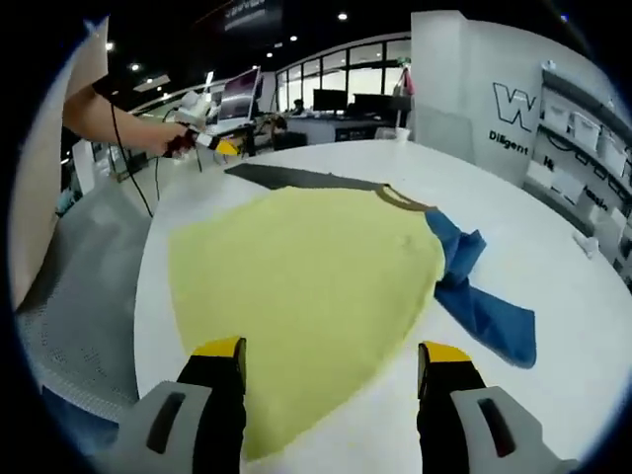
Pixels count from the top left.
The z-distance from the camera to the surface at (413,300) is 202 millimeters.
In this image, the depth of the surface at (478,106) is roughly 1504 millimeters.
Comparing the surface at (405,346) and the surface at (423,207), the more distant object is the surface at (423,207).
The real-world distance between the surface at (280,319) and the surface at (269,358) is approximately 42 millimeters.
